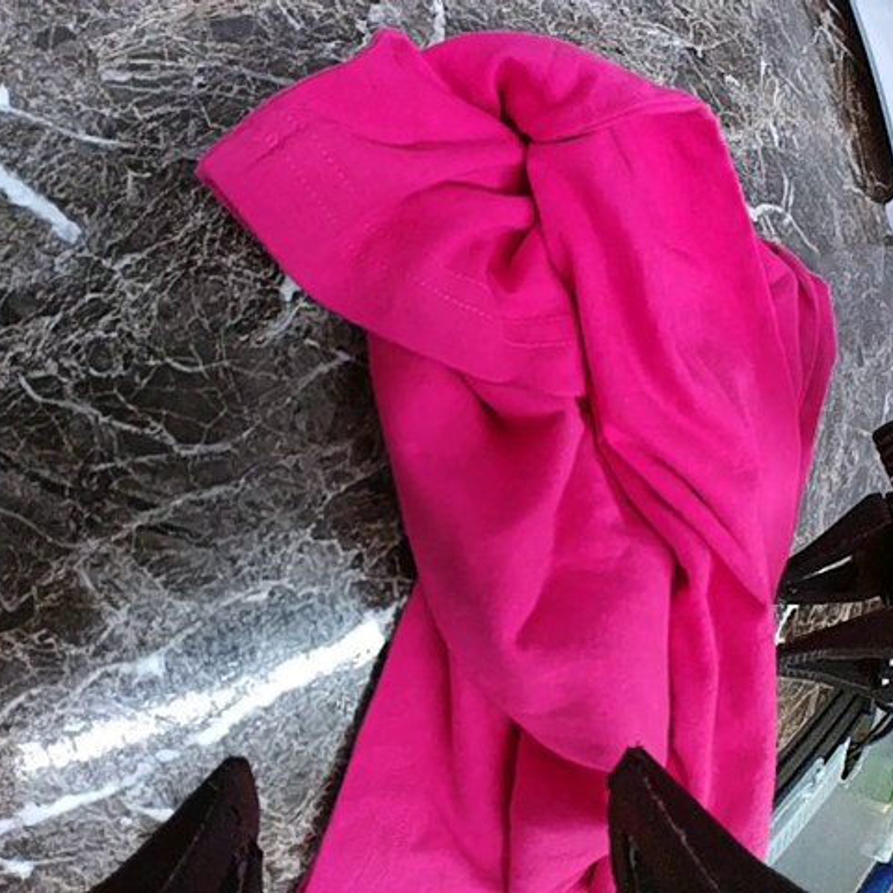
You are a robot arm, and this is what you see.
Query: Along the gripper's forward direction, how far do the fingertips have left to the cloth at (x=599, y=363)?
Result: 10.0 cm
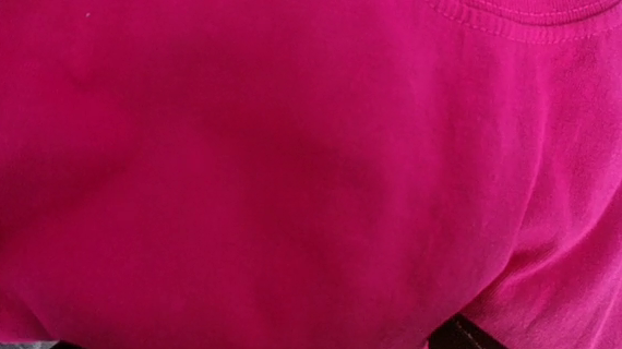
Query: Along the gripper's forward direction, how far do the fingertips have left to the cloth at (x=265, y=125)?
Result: 1.6 cm
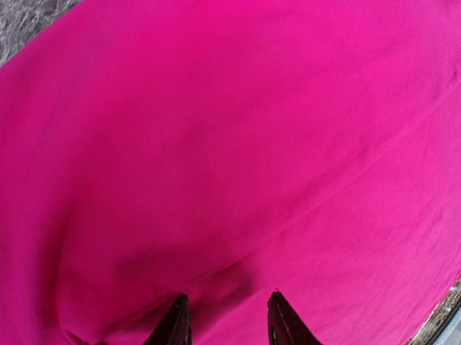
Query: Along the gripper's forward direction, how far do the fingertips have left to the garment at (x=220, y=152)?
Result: 1.9 cm
